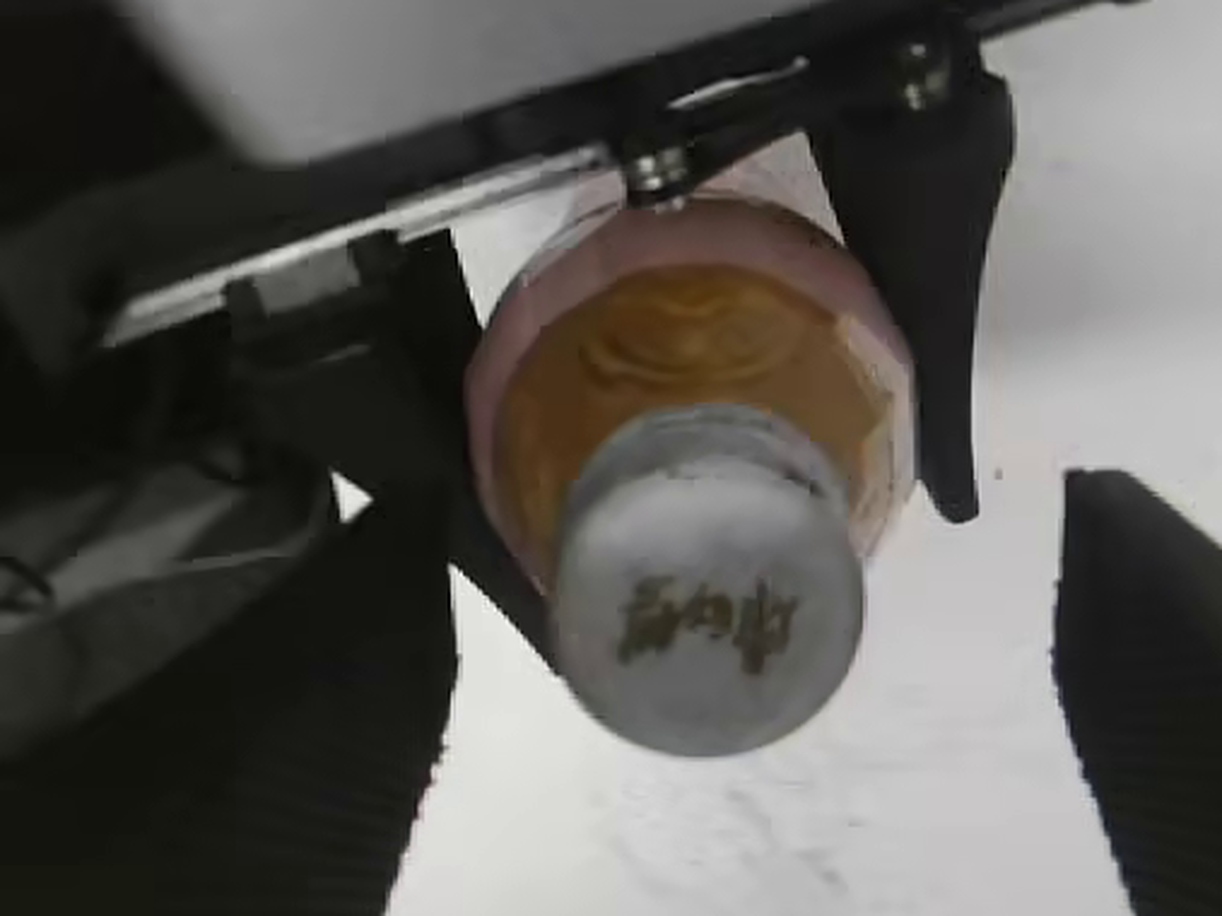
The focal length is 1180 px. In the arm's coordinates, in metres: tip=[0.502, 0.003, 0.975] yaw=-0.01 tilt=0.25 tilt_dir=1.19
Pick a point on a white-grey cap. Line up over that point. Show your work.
White-grey cap: pixel (705, 584)
Spot straight below the gripper: (765, 568)
Gap right in the picture ≈ -0.007 m
Gap up in the picture ≈ 0.005 m
Picture right, in the arm's axes = (cos(yaw), sin(yaw)) = (cos(-0.01), sin(-0.01)) = (1.000, -0.010)
Picture up, in the arm's axes = (-sin(yaw), cos(yaw)) = (0.010, 1.000)
Move = gap right × picture right + gap up × picture up = -0.007 × (1.000, -0.010) + 0.005 × (0.010, 1.000) = (-0.007, 0.005) m
Goal = tip + move = (0.502, 0.003) + (-0.007, 0.005) = (0.495, 0.008) m
Distance to move = √((-0.007)² + 0.005²) = 0.009 m
Lined up before moving (within 0.02 m)? 0.009 < 0.02, so yes
